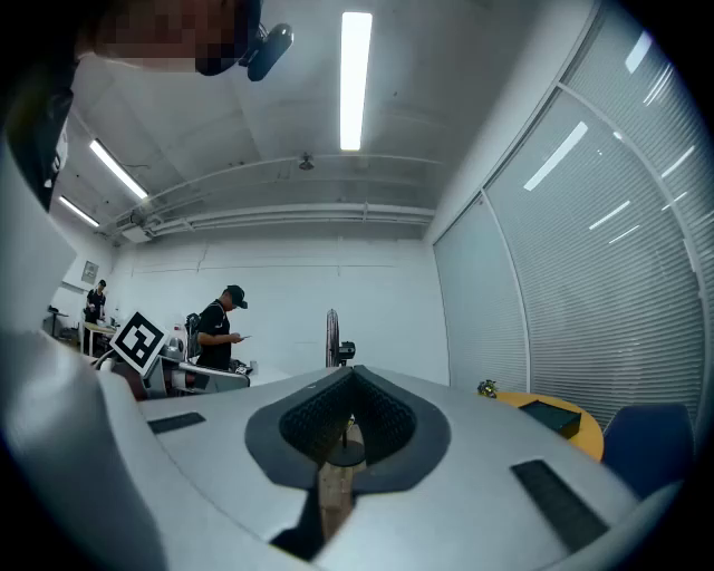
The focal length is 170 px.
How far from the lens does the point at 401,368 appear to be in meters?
2.072

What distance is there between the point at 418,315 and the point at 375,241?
147.4 cm

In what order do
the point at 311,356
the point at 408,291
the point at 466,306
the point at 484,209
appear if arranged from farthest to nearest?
the point at 408,291, the point at 311,356, the point at 466,306, the point at 484,209

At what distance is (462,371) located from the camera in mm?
1625

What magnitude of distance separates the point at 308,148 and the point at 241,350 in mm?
3320

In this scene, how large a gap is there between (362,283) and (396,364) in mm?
1280

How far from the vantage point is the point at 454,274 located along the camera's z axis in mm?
1991

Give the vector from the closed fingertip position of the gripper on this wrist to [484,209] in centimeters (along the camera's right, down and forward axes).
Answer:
(132.8, -82.7, 127.4)

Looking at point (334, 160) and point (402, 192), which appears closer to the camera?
point (334, 160)

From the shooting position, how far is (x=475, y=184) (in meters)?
1.450

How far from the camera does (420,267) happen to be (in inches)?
106.33

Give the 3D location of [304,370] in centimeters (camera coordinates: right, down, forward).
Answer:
(-71.4, 120.1, 214.6)

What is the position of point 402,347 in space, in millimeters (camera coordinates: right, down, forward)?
(646, 861, 2190)

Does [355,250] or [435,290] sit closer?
[435,290]

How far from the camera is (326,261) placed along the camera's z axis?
280.3 centimetres

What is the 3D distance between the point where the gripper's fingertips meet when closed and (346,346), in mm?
1595

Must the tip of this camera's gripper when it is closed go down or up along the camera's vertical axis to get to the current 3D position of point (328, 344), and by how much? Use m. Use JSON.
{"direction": "down", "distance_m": 0.529}

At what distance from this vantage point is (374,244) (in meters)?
2.917

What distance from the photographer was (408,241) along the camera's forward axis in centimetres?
293.9

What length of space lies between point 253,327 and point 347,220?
7.371 ft

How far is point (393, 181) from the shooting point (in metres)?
2.563

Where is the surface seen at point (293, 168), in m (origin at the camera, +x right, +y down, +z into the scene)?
(-1.068, -2.029, 2.503)

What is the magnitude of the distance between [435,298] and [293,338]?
7.313 feet

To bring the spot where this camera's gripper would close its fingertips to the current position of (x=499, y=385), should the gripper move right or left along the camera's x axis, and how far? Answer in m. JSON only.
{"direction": "right", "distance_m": 1.257}

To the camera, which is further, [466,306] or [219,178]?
[219,178]

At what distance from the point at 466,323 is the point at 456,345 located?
33.2 centimetres

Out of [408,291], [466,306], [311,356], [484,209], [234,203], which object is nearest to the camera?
[484,209]
